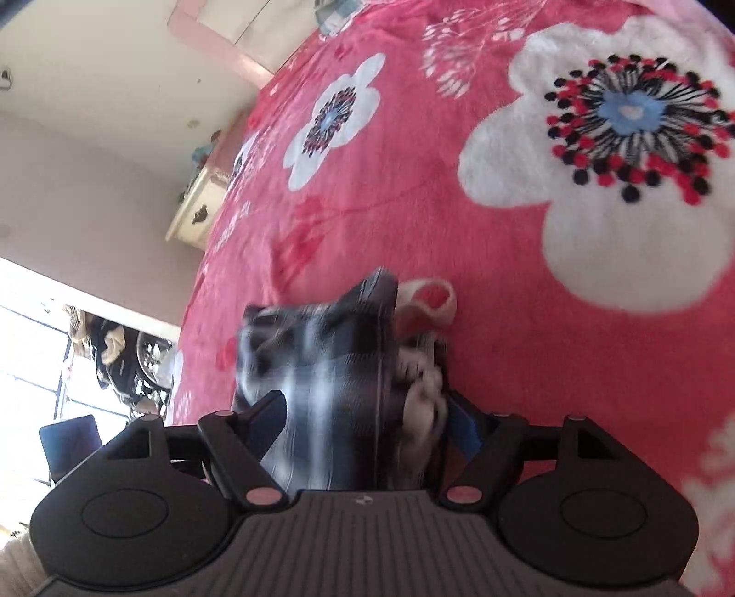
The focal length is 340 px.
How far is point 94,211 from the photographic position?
117.1 cm

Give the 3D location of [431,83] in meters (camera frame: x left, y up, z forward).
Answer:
(-0.059, 0.217, 0.258)

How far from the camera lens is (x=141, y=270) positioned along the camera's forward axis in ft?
4.36

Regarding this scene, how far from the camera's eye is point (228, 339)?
0.43 m

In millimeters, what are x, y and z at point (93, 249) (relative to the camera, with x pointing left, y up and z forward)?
(1242, 310, 1156)

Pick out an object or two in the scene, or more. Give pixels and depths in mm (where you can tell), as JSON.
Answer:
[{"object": "bright window", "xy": [28, 349]}, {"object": "cream bedside cabinet", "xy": [198, 211], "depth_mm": 1161}]

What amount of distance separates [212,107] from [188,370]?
119.0 centimetres

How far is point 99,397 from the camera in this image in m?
2.21

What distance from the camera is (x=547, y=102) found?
0.16 meters

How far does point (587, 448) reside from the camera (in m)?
0.07

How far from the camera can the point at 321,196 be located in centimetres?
34.5

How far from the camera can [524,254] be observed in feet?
0.50

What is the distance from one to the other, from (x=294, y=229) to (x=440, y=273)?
229mm

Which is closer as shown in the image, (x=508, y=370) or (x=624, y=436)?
(x=624, y=436)

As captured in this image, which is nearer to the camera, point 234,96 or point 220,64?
point 220,64

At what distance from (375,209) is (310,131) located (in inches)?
11.80

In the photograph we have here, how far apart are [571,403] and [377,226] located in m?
0.18
